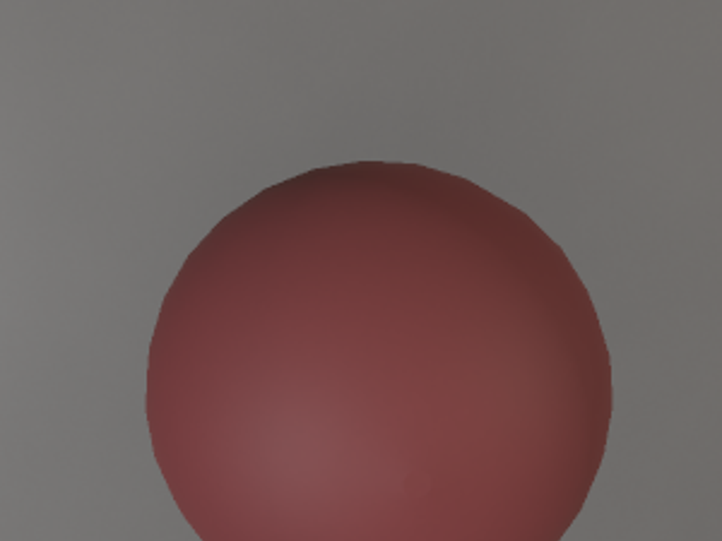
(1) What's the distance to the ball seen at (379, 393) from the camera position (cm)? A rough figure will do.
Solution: 11 centimeters.
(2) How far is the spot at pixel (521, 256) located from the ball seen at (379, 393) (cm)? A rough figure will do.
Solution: 2 centimeters.
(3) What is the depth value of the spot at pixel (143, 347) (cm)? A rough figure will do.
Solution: 16 centimeters.
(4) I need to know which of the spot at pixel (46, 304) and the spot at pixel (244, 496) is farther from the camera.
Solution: The spot at pixel (46, 304).
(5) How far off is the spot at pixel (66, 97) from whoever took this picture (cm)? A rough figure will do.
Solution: 15 centimeters.
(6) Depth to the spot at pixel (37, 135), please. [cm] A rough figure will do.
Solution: 15 centimeters.
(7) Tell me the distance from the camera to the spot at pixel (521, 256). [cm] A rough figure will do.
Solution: 12 centimeters.
